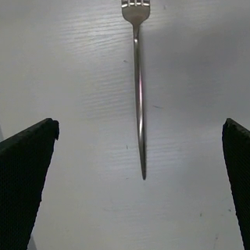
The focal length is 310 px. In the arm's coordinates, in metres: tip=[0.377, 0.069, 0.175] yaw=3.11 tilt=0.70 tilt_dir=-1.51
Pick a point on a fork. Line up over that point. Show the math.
Fork: at (137, 55)
Going straight down, the gripper lands at: (155, 76)
Error right in the image: about -0.018 m
Error up in the image: about 0.019 m
Image right, in the arm's axes = (cos(yaw), sin(yaw)) = (cos(3.11), sin(3.11)) = (-1.000, 0.032)
Image up, in the arm's axes = (-sin(yaw), cos(yaw)) = (-0.032, -1.000)
Move = error right * image right + error up * image up = -0.018 * (-1.000, 0.032) + 0.019 * (-0.032, -1.000) = (0.017, -0.020) m
Goal = tip + move = (0.377, 0.069) + (0.017, -0.020) = (0.394, 0.049) m
Length of the move = sqrt(0.017^2 + (-0.020)^2) = 0.026 m
Lined up to begin with (within 0.02 m)? 0.026 >= 0.02, so no
